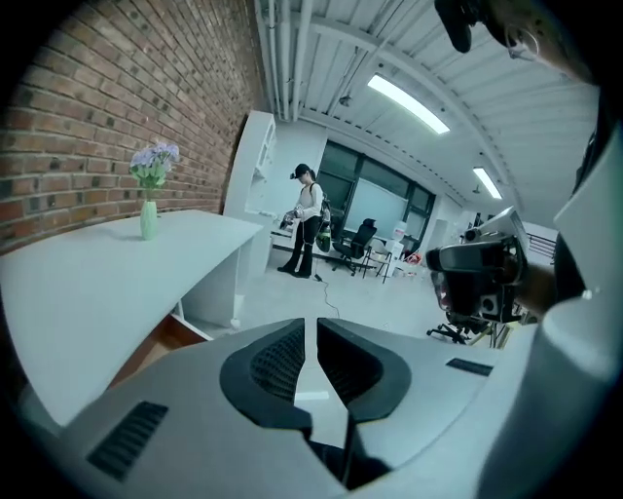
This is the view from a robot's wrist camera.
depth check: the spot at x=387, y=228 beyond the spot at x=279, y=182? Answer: yep
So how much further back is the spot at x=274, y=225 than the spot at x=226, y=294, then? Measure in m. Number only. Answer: 0.91
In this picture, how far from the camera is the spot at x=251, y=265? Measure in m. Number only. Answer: 1.88
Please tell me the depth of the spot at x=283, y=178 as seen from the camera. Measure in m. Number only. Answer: 2.91
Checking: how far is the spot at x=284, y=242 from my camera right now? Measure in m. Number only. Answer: 3.29
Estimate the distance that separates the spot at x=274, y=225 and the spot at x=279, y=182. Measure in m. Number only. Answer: 1.56
